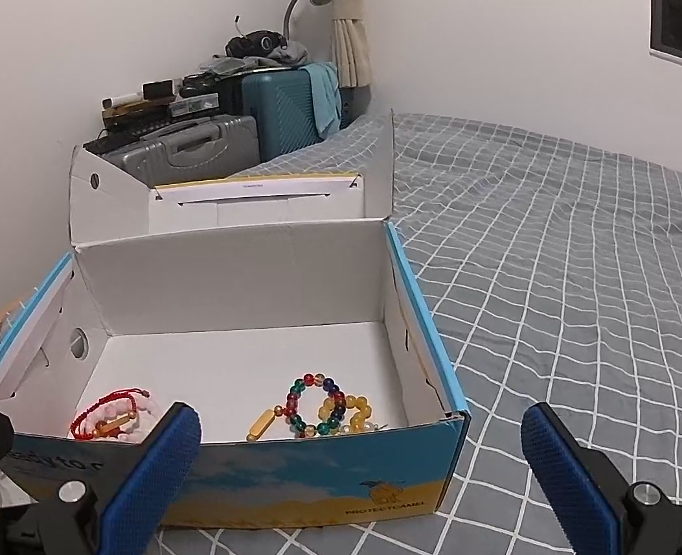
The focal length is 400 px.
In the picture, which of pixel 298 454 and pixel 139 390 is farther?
pixel 139 390

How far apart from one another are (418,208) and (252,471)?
0.64m

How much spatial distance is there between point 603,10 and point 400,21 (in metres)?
0.69

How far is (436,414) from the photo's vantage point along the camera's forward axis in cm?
23.0

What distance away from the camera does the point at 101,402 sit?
0.31m

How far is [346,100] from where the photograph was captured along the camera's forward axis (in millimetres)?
1382

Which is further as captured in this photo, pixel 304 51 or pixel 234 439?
pixel 304 51

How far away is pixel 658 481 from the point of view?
0.23 metres

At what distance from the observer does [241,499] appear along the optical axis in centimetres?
21.2

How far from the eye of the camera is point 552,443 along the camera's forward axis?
0.08 meters

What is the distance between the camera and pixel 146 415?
1.054 feet

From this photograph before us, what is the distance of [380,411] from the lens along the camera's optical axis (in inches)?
12.97

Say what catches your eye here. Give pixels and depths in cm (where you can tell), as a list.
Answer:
- multicolour bead bracelet [314,404]
- yellow bead bracelet [348,414]
- long yellow tube bead [262,424]: 31.4 cm
- bed [613,330]: 40.8 cm

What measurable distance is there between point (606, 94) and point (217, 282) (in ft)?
3.98

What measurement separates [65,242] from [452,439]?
109.4 centimetres

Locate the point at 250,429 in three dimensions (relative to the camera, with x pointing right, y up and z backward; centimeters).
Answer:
(-7.7, -12.5, -30.9)

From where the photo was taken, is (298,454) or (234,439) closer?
(298,454)

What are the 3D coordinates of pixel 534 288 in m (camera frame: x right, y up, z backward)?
(0.261, -0.012, -0.496)
